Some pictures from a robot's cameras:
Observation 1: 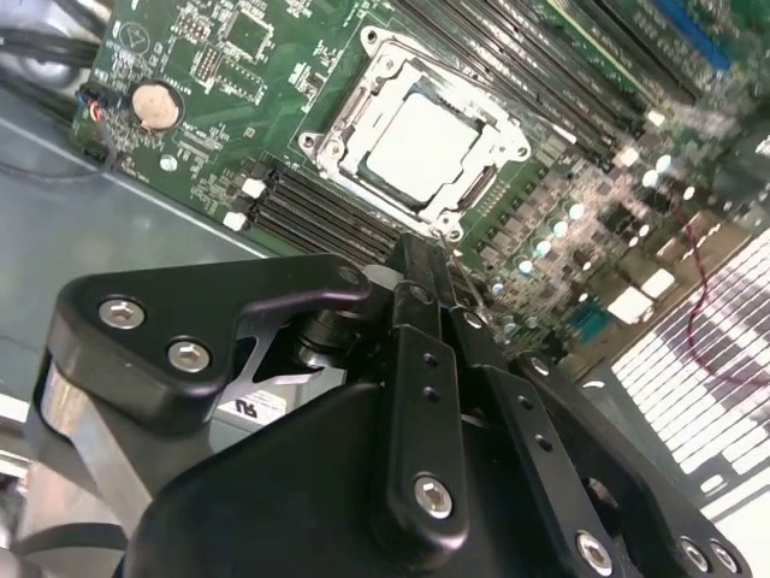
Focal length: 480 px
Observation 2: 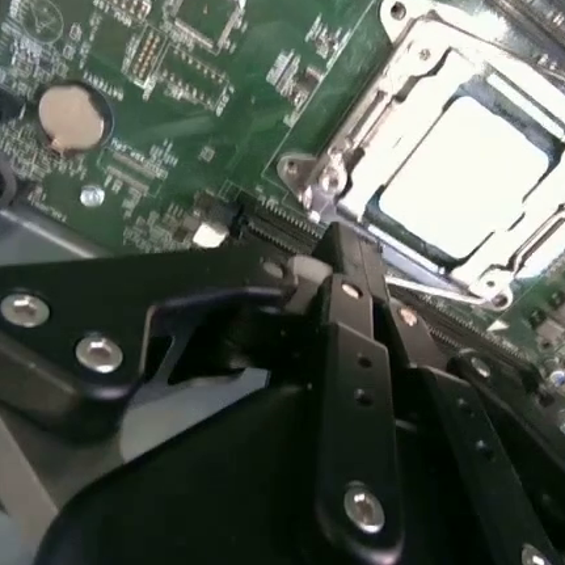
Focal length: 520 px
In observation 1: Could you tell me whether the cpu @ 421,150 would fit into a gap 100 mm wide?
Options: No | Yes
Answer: Yes
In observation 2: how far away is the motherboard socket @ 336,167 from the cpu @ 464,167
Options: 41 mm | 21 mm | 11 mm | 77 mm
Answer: 41 mm
